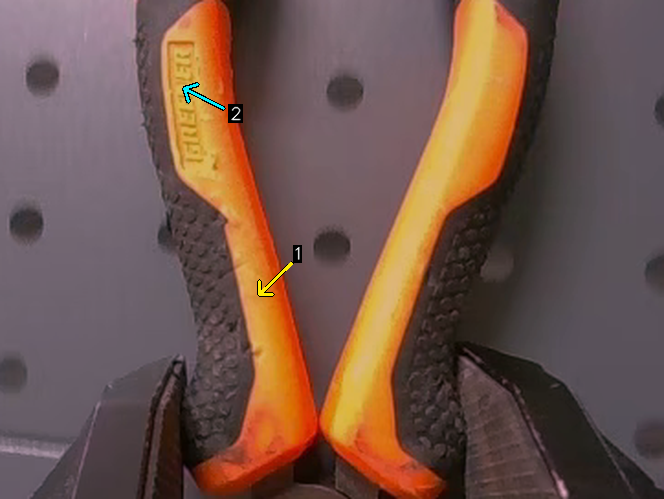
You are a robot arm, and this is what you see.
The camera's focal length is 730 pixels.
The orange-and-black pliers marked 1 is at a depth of 9 cm.
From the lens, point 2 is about 10 cm away.
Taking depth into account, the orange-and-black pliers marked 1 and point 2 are 3 cm apart.
